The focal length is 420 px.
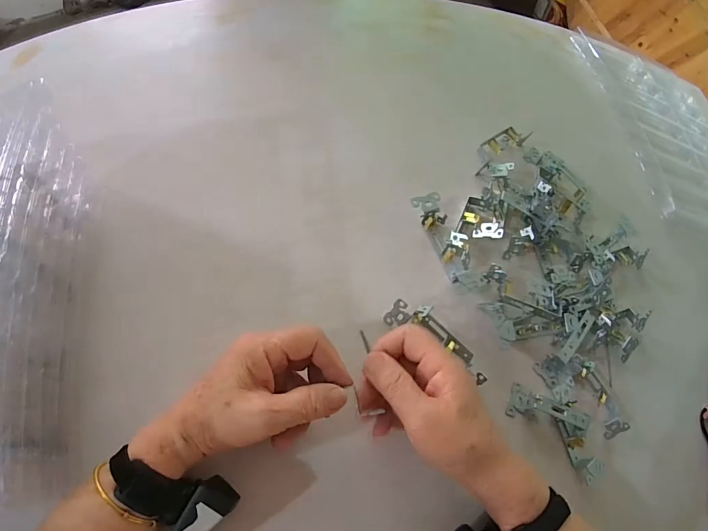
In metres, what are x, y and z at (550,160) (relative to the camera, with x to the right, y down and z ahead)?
(0.251, -0.136, 0.483)

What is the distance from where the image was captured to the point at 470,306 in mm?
403

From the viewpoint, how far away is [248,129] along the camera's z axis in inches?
18.59

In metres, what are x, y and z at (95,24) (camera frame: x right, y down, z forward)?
(-0.416, -0.451, 0.556)

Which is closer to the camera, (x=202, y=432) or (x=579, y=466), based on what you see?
(x=202, y=432)

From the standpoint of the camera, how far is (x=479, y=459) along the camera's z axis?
0.861 feet

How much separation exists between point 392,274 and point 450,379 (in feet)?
0.47

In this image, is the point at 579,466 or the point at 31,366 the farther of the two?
the point at 579,466

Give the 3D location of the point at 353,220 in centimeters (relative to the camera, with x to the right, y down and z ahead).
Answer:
(0.0, -4.5, 42.6)

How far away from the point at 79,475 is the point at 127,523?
0.333 feet

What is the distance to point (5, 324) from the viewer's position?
0.745ft

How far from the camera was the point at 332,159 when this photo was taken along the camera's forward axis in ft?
1.51

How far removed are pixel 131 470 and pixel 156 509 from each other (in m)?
0.04

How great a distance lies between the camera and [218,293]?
37.8cm

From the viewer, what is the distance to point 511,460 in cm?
26.6

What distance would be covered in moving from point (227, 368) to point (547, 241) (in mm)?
365

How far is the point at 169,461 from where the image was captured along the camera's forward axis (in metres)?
0.25

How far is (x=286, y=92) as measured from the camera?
513 mm

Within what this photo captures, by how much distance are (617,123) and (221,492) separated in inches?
29.50

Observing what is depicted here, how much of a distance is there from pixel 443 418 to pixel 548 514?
5.03 inches
